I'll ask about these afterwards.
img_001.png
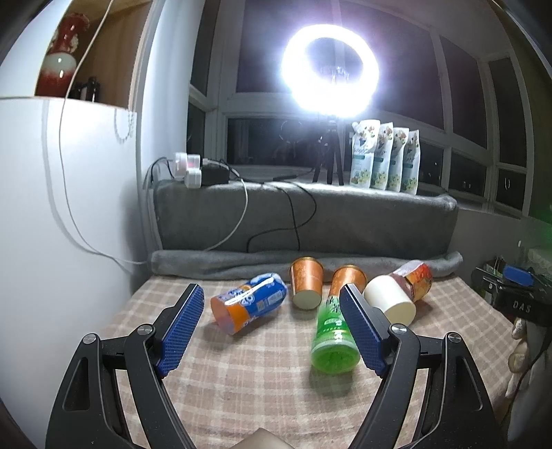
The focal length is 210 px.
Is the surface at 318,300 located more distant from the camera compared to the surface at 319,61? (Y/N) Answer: N
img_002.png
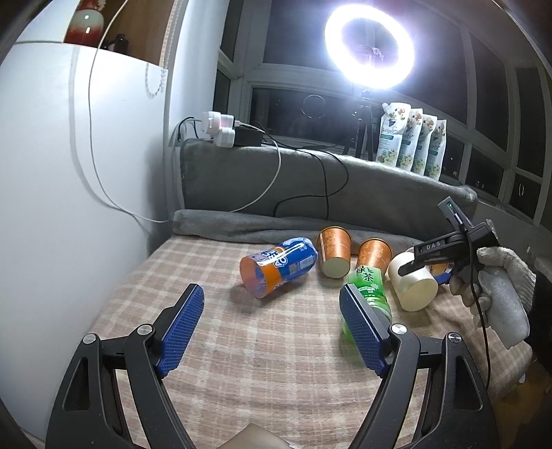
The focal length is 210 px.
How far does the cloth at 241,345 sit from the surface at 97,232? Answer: 30 centimetres
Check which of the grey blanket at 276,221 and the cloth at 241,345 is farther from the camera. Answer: The grey blanket
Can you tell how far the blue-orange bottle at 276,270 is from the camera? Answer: 30 centimetres
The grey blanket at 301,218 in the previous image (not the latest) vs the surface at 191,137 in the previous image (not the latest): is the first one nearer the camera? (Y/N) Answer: Y
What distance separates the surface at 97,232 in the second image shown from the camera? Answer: 27 centimetres
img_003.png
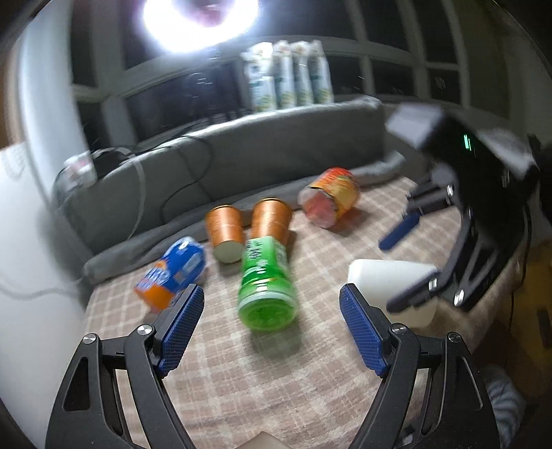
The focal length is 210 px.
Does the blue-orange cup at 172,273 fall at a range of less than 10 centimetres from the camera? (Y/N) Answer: N
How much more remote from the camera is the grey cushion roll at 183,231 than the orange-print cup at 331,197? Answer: 7 centimetres
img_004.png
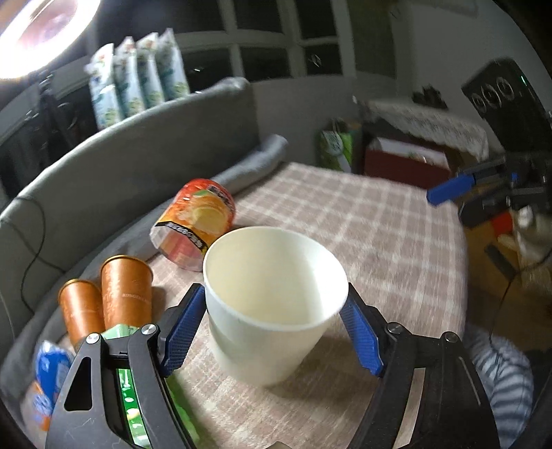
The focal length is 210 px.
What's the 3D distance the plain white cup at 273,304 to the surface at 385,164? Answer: 67 centimetres
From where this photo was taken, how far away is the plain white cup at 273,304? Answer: 13 centimetres
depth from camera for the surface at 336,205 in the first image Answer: 46 centimetres
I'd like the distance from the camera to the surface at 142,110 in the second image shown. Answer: 32 centimetres
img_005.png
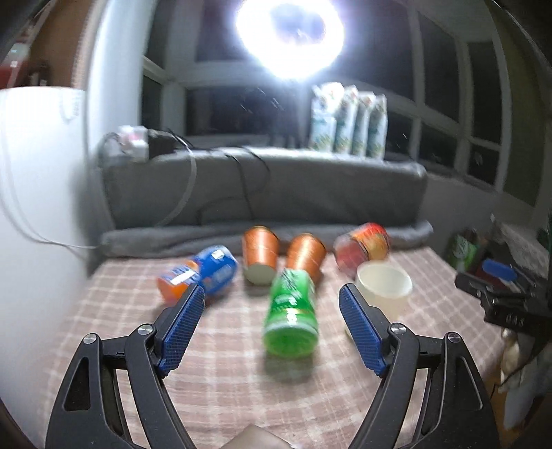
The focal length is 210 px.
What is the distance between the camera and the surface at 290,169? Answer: 43 centimetres
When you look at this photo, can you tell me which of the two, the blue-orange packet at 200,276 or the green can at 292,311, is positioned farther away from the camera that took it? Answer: The blue-orange packet
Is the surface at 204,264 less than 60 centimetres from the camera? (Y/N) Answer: Y
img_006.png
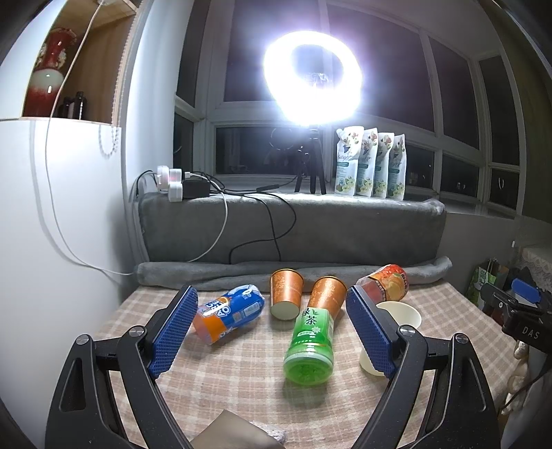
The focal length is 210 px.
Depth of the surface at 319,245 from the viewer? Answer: 49 centimetres
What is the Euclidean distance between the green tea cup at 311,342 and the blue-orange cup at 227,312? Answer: 14 centimetres
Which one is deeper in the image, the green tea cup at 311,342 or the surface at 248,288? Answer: The surface at 248,288
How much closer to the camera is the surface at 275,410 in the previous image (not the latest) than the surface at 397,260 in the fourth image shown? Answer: 5 centimetres
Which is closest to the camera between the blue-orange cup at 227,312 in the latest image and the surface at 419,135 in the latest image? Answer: The blue-orange cup at 227,312 in the latest image
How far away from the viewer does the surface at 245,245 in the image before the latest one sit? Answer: 38 centimetres
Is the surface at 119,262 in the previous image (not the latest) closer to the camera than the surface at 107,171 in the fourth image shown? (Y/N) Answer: N
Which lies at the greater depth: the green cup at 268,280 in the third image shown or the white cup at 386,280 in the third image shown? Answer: The green cup
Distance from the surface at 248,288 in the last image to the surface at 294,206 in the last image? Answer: 20 centimetres
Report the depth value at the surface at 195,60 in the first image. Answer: 75 centimetres
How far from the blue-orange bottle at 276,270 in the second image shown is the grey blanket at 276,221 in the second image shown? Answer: 18 centimetres
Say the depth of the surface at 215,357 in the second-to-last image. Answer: 22 centimetres
